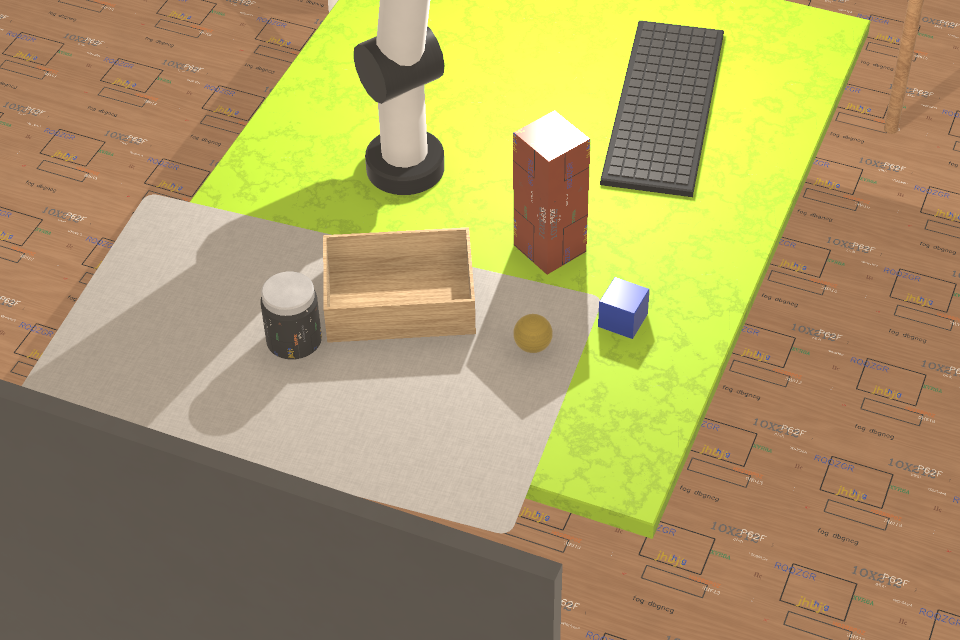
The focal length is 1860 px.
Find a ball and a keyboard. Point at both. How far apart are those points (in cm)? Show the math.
Ball: pixel (533, 333), depth ≈ 236.1 cm
Keyboard: pixel (663, 109), depth ≈ 269.1 cm
Difference in the image plane ≈ 37.7 cm
Depth difference = 269.1 − 236.1 = 33.0 cm
Straight-line distance = √(difference in the image plane² + depth difference²) = √(37.7² + 33.0²) = 50.1 cm
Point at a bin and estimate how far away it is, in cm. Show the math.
Pixel: (398, 285)
Opposite edges: (323, 289), (472, 280)
Size in the image = √((472 − 323)² + (289 − 280)²) = 149 px
True size ≈ 19.8 cm
Depth = focal length × true size / size in the image = 1860 × 19.8 / 149 = 247.2 cm
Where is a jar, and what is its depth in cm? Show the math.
Pixel: (290, 315)
Opposite edges: (285, 272), (296, 358)
Size in the image = √((296 − 285)² + (358 − 272)²) = 87 px
True size ≈ 11.2 cm
Depth = focal length × true size / size in the image = 1860 × 11.2 / 87 = 239.4 cm
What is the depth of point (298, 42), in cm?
387.4
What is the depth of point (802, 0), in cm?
394.2
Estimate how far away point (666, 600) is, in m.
2.933
